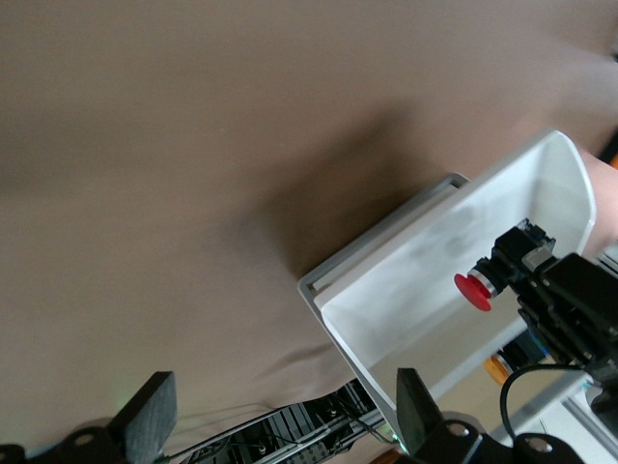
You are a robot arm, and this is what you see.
For alignment with the drawer seen at [406, 291], is a left correction of the hand required? True or false?
false

Is the tool tip left of the red button seen at [475, 291]? True or false?
true

How much farther forward along the gripper's axis is the drawer seen at [406, 291] than the fingertips?
Roughly 29.7 cm.

